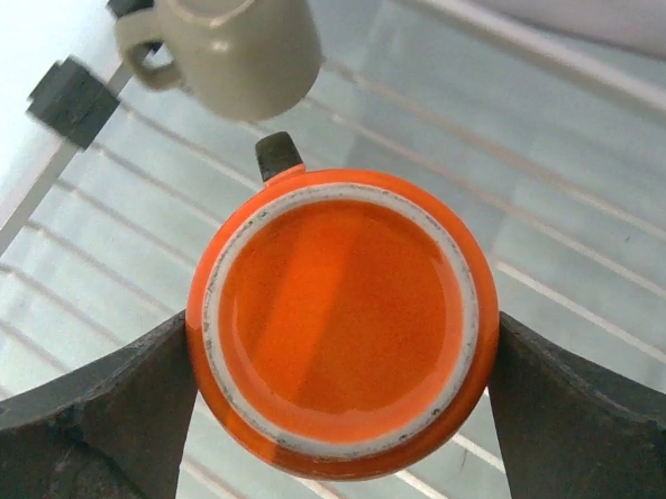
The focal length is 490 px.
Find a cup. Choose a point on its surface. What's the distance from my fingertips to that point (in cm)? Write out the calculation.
Where the fingertips would meet: at (343, 321), depth ≈ 14.9 cm
Cup: at (240, 41), depth ≈ 18.6 cm
Ahead = object depth − fingertip depth = 18.6 − 14.9 = 3.7 cm
Right of the fingertips ≈ -4.0 cm
Down from the fingertips ≈ -10.4 cm
Straight-line distance = √(ahead² + right² + down²) = √(3.7² + (-4.0)² + (-10.4)²) = 11.7 cm
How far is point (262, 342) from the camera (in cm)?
12.3
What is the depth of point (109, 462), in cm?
8.7
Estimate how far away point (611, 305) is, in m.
0.243
